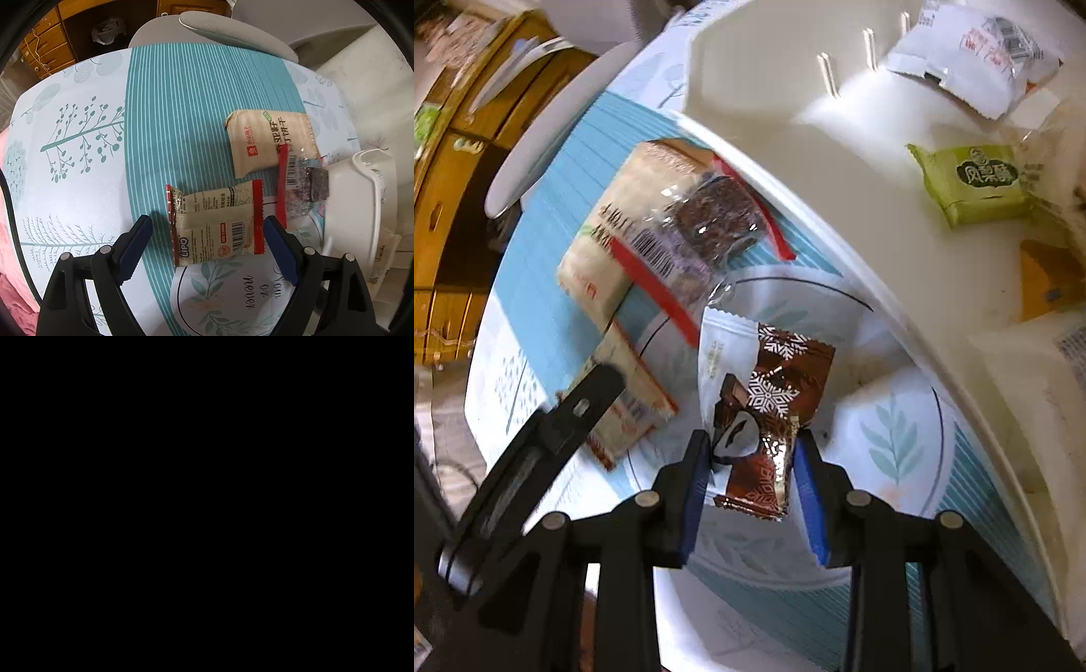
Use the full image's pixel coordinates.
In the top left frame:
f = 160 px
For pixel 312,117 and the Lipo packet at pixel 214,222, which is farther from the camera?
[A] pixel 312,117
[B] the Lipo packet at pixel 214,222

A

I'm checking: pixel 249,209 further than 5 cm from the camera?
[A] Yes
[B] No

A

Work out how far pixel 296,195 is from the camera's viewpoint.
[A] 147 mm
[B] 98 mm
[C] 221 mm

A

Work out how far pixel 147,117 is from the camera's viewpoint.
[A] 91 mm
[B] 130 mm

B

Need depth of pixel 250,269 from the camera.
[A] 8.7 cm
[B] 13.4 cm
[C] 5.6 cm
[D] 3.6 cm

B

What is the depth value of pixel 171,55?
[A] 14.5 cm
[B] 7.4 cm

A

